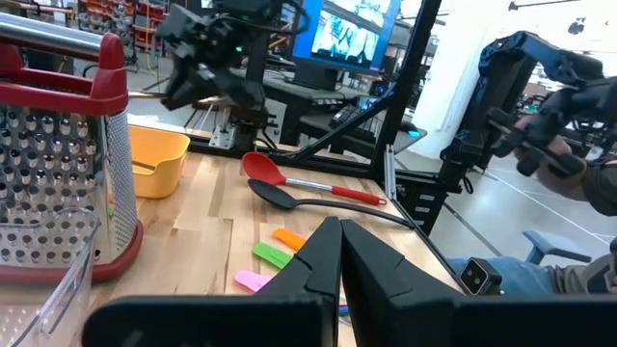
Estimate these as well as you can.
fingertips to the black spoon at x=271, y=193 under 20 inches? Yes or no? yes
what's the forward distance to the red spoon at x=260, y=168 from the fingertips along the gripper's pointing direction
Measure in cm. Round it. around 41 centimeters
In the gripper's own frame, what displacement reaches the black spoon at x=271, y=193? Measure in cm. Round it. 7 centimeters left; 14 centimeters down; 36 centimeters forward
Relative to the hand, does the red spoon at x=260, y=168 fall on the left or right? left
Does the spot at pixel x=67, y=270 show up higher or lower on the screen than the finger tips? lower
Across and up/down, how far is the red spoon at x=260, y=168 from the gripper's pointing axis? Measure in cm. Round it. 10 centimeters left; 11 centimeters down
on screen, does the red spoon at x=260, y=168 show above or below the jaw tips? above
